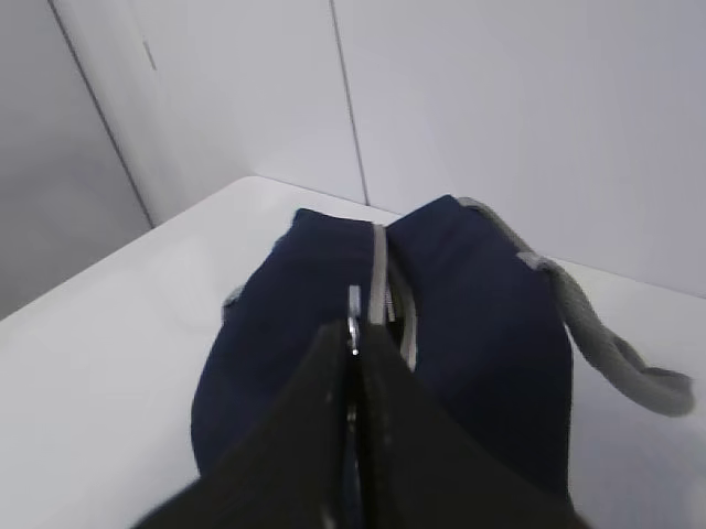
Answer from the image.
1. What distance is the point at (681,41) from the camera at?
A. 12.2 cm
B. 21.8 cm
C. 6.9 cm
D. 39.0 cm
D.
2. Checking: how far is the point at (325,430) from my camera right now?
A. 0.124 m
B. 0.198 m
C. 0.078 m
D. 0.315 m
C.
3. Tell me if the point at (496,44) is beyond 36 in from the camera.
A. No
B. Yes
A.
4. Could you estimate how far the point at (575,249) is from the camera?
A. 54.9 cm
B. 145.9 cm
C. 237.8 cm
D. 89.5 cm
A.
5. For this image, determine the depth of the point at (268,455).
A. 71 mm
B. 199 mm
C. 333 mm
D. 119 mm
A.
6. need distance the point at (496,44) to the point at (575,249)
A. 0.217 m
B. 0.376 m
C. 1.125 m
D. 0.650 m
A.
